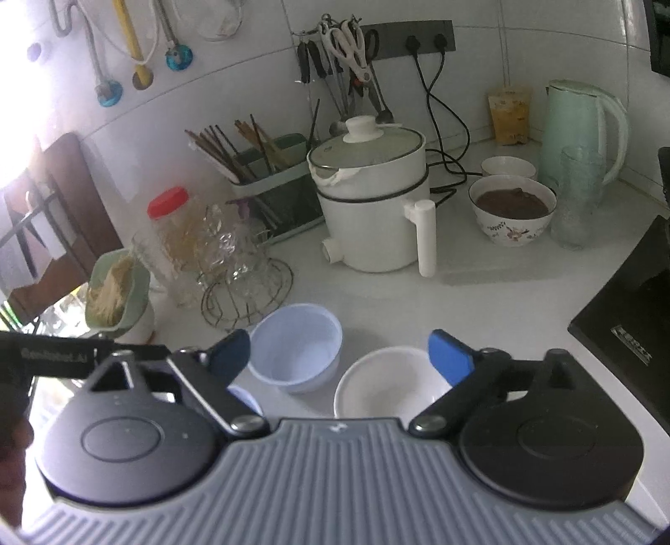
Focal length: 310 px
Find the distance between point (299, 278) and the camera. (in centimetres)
It's 50.8 cm away.
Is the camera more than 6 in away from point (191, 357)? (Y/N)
N.
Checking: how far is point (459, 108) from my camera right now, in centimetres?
Estimated at 72.4 cm.
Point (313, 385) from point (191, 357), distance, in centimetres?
My estimate is 26.5 cm.
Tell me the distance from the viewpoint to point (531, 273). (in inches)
Depth: 15.7 in.
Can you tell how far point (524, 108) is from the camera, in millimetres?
711 mm, roughly.
